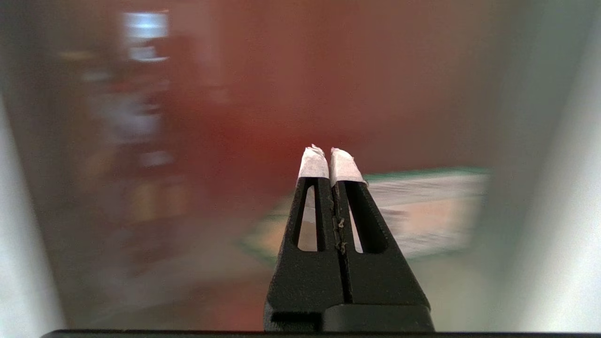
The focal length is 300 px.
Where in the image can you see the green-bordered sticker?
[422, 211]

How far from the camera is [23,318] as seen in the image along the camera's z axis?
0.805ft

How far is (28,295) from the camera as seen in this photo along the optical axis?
236mm
